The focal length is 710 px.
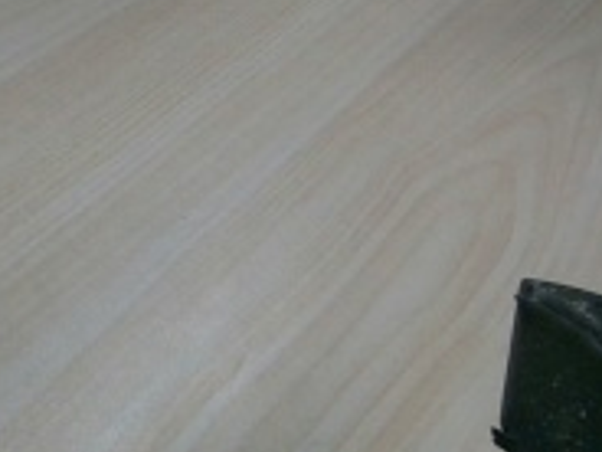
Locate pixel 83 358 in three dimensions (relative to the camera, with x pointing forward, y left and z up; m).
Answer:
(0.142, 0.045, -0.028)

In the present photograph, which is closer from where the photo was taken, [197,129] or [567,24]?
[197,129]

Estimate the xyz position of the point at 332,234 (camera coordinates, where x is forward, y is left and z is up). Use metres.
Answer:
(0.181, -0.007, -0.002)

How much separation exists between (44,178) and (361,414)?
0.096 metres

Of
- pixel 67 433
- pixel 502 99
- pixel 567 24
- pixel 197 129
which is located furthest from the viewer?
pixel 567 24

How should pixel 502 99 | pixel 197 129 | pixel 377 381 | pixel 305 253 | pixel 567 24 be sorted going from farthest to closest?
pixel 567 24 → pixel 502 99 → pixel 197 129 → pixel 305 253 → pixel 377 381

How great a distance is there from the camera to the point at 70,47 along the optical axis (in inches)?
8.39

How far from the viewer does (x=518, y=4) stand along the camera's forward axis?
27.7 cm

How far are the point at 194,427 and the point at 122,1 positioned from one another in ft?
0.508

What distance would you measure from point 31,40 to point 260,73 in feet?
0.233

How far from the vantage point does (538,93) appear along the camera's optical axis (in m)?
0.240

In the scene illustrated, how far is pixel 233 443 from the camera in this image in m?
0.137

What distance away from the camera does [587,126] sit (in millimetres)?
232

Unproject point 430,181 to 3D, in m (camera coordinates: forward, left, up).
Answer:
(0.202, -0.034, 0.012)

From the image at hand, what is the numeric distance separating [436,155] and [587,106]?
61 millimetres

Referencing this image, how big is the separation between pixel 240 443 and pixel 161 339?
2.9 cm

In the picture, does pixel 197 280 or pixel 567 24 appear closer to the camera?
pixel 197 280

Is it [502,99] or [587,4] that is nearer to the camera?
[502,99]

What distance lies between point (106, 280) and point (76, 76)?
0.250 ft

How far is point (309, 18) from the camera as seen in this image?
24.7 centimetres

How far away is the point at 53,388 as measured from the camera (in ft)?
0.447

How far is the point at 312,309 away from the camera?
16.3 centimetres

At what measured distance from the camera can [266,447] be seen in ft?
0.453
